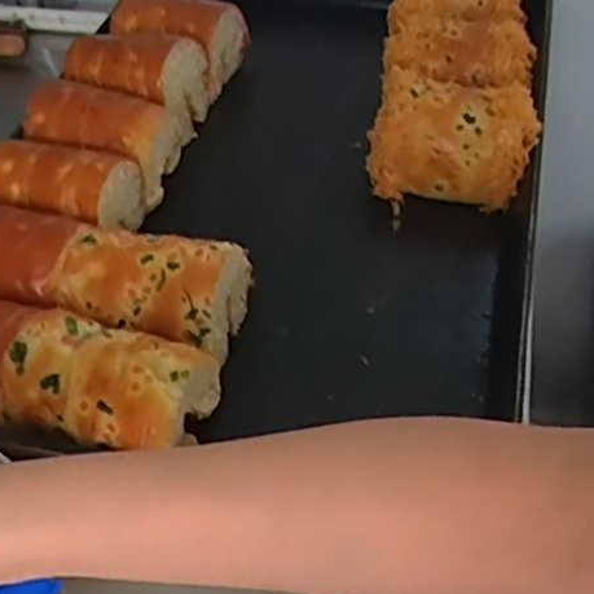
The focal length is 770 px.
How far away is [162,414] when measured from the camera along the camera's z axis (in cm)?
41.2

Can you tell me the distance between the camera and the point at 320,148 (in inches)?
26.41

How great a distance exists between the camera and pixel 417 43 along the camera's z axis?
0.661m

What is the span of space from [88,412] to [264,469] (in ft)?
0.579

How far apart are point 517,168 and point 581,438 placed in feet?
1.075

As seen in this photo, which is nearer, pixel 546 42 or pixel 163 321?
pixel 163 321

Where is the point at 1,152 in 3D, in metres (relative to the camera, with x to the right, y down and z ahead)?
(-0.213, -0.105, 0.568)

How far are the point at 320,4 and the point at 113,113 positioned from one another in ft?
1.155

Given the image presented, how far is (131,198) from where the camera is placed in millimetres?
583

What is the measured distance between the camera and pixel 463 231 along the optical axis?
23.32 inches

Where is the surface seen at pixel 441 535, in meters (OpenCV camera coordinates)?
(0.052, 0.086, 0.272)

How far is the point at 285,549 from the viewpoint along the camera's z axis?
0.903ft

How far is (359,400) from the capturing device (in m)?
0.490

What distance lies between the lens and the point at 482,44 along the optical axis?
0.654 metres

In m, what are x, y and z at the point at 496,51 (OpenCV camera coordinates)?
(0.167, -0.206, 0.644)

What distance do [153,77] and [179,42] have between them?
4.7 centimetres

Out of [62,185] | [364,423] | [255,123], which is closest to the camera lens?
[364,423]

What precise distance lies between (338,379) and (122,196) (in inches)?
8.23

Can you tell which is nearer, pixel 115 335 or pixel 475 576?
pixel 475 576

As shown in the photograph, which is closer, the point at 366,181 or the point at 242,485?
the point at 242,485

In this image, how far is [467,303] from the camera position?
1.755 ft

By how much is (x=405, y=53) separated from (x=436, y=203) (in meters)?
0.141

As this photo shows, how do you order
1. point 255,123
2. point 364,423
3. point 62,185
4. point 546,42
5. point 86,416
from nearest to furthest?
point 364,423 < point 86,416 < point 62,185 < point 255,123 < point 546,42
